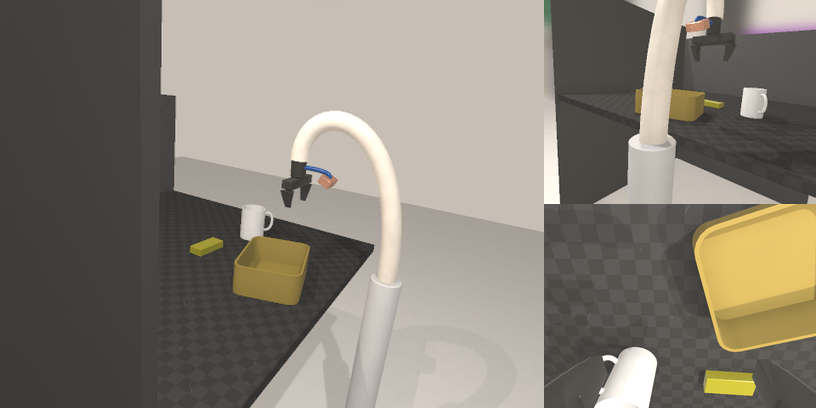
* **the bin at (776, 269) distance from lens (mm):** 265
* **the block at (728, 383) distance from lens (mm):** 365
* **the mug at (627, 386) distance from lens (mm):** 279
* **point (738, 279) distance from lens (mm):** 275
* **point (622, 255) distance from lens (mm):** 266
